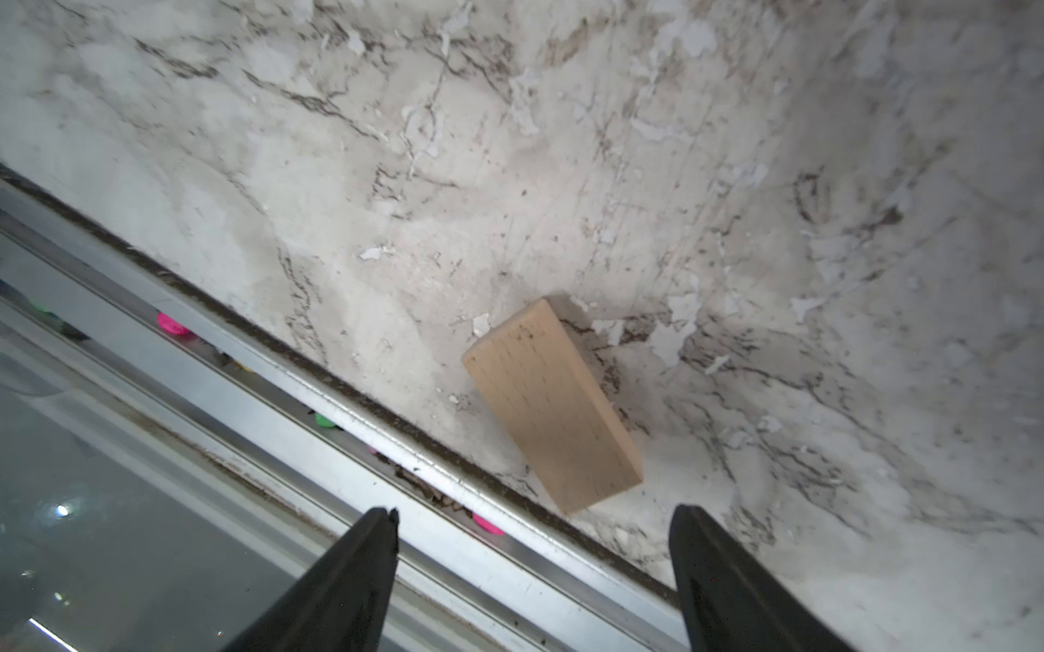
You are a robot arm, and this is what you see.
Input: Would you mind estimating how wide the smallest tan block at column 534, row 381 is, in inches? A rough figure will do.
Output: About 1 in.
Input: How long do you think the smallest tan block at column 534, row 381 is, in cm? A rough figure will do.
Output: Approximately 6 cm.
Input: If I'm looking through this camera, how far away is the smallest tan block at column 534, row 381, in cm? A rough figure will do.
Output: 11 cm.
